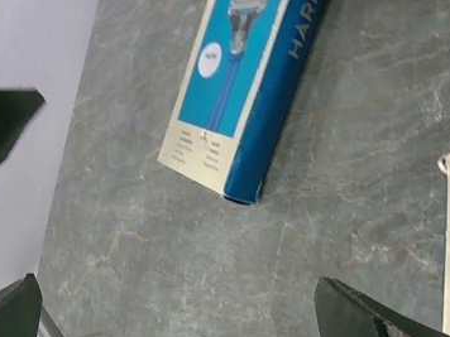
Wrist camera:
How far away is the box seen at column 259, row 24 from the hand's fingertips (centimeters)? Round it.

27

